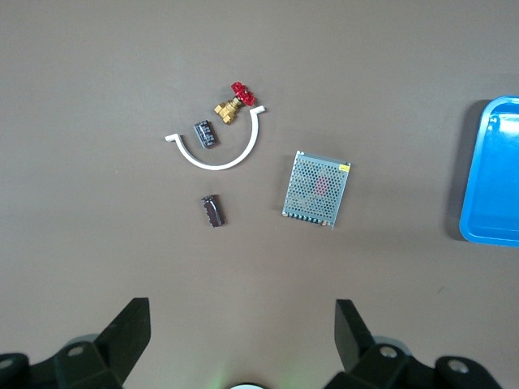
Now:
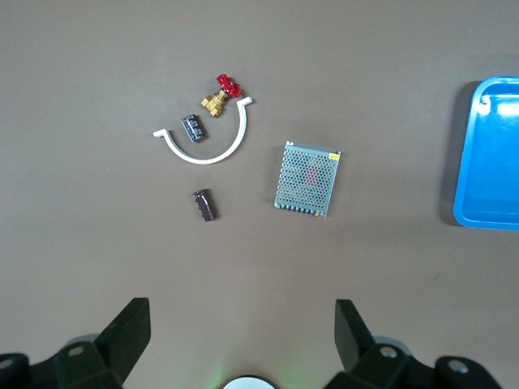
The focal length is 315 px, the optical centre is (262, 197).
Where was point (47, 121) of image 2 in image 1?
[59, 120]
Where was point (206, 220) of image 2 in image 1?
[214, 225]
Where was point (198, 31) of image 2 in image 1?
[214, 38]
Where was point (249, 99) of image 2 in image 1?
[262, 107]
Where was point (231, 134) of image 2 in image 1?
[242, 142]
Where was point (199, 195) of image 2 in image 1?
[208, 201]
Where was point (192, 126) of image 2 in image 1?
[204, 132]
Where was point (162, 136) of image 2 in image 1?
[174, 140]
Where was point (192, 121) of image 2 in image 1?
[205, 127]
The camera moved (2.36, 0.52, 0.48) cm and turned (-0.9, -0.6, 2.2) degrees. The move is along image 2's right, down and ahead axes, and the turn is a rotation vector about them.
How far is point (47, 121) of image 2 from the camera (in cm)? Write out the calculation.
Same point in image 1: (59, 120)
Lens distortion: small
With the camera's turn undone = (59, 120) rotated by (0.9, 0.6, -2.2) degrees = (60, 123)
Disparity in x = 60 - 47 = 13 px
Pixels from centre = 60 - 262 = -202 px
Depth = (focal length · move right - pixels from centre · move ahead) / disparity = (315 · 2.36 - (-202) · 0.48) / 13 = (743.4 - (-96.96)) / 13 = 840.36 / 13 = 64.6 cm
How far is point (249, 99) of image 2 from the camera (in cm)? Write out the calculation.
Same point in image 1: (262, 107)
Lens distortion: small
With the camera's turn undone = (262, 107) rotated by (0.9, 0.6, -2.2) degrees = (262, 102)
Disparity in x = 262 - 249 = 13 px
Pixels from centre = 262 - 262 = 0 px
Depth = (focal length · move right - pixels from centre · move ahead) / disparity = (315 · 2.36 - 0 · 0.48) / 13 = (743.4 - 0) / 13 = 743.4 / 13 = 57.2 cm
